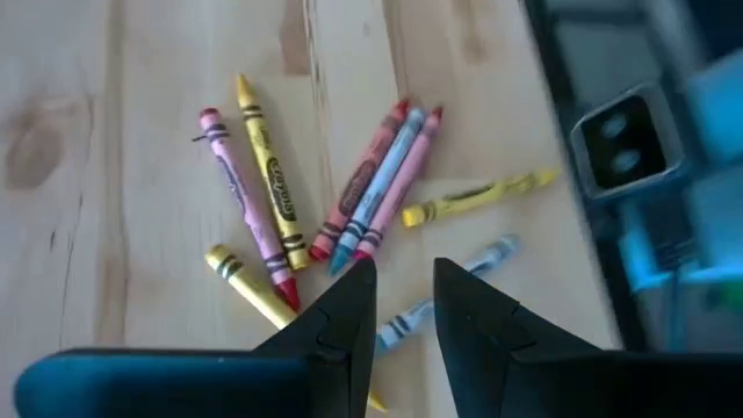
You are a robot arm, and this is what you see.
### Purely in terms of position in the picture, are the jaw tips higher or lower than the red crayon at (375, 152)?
Lower.

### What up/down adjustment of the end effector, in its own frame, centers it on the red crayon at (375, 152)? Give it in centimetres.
up by 2.1

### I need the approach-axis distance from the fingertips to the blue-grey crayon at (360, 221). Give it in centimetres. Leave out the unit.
5.5

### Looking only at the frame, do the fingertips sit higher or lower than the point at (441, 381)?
Higher.

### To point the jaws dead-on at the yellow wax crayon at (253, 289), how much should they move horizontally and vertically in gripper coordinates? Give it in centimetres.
left by 5.7, then down by 2.3

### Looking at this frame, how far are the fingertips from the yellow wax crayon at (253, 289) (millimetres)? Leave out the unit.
68

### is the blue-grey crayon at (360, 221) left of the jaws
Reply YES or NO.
YES.

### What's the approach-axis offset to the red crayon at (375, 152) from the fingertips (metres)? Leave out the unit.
0.078

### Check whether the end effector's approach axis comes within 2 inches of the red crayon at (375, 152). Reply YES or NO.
YES.

